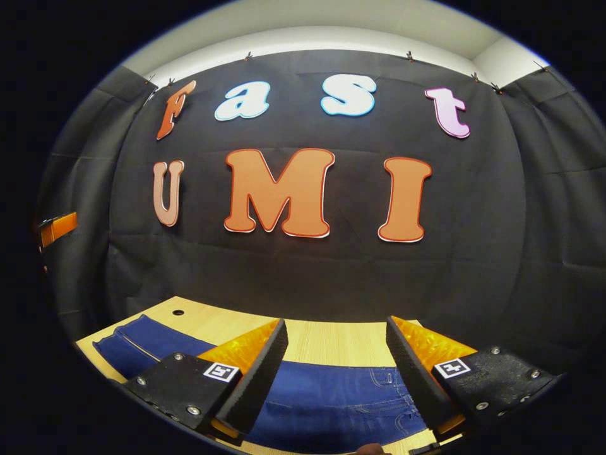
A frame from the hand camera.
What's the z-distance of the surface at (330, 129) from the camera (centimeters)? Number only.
58

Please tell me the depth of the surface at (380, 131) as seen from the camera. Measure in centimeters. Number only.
54

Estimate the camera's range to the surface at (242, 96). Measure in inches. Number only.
25

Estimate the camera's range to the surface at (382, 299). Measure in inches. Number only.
23

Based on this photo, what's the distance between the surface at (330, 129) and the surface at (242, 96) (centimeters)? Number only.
43

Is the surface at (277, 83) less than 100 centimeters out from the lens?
Yes

